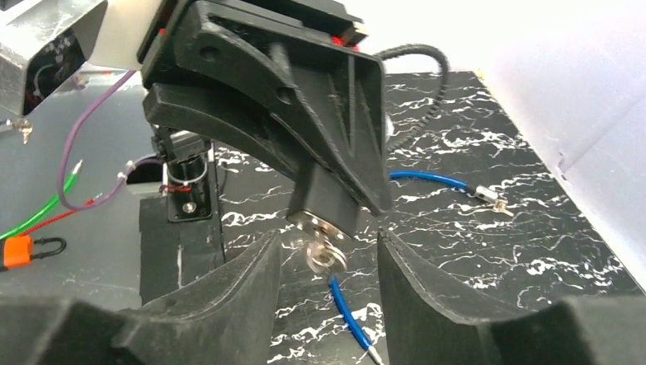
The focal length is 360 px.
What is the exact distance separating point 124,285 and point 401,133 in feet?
1.937

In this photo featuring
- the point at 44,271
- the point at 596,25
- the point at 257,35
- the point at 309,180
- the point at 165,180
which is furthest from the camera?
the point at 596,25

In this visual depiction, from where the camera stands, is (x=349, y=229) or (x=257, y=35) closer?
(x=257, y=35)

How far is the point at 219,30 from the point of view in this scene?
4.87 inches

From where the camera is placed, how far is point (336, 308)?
528 millimetres

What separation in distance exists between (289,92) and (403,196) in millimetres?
558

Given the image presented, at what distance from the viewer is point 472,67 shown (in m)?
0.991

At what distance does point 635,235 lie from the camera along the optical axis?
25.11 inches

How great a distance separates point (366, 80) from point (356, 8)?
704mm

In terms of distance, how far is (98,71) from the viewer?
78.1cm

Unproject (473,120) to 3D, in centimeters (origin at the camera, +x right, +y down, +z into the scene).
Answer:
(36.2, -14.8, 84.9)

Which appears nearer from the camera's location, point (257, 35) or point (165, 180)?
point (257, 35)

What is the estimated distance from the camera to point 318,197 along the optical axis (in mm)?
162

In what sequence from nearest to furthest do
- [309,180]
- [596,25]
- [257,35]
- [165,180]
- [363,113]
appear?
1. [257,35]
2. [309,180]
3. [363,113]
4. [165,180]
5. [596,25]

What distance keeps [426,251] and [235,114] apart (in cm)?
51.1

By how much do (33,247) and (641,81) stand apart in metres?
1.017

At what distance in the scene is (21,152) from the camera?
2.069ft

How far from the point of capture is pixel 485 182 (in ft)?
2.383

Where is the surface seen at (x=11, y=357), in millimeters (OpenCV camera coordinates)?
(-27, 15, 31)

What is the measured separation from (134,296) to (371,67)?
486mm

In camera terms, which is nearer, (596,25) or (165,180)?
(165,180)

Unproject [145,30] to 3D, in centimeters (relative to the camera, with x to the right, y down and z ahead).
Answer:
(-7.2, -6.2, 14.8)

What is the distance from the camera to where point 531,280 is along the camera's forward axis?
59.9 centimetres
